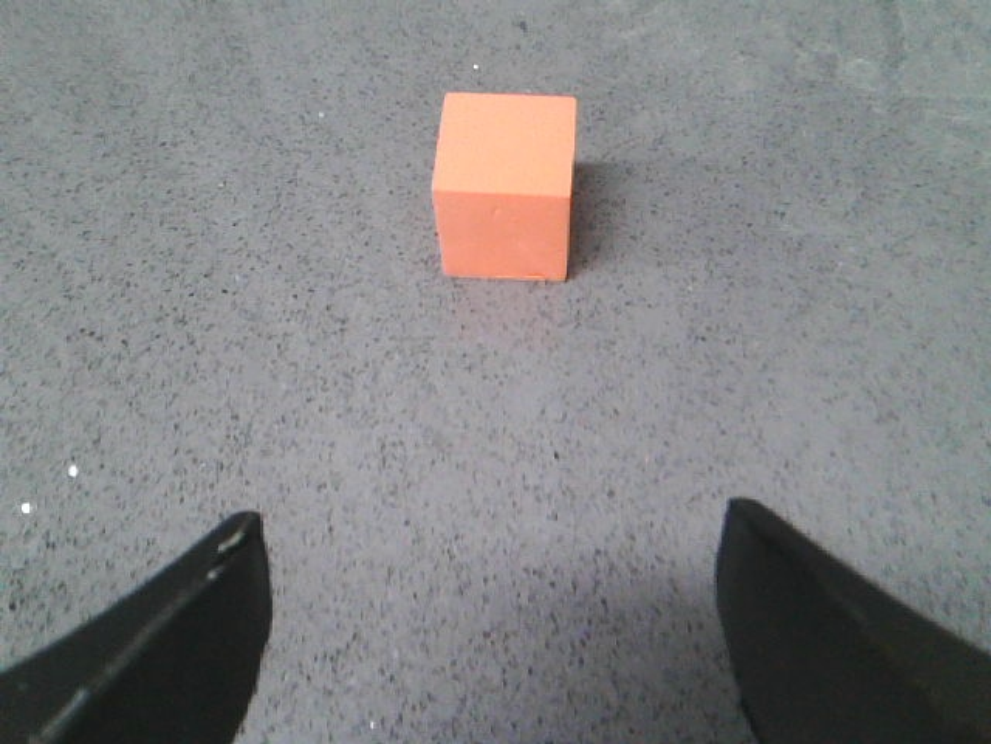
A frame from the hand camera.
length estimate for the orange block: 8 centimeters.
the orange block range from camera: 32 centimeters.
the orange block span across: 6 centimeters.
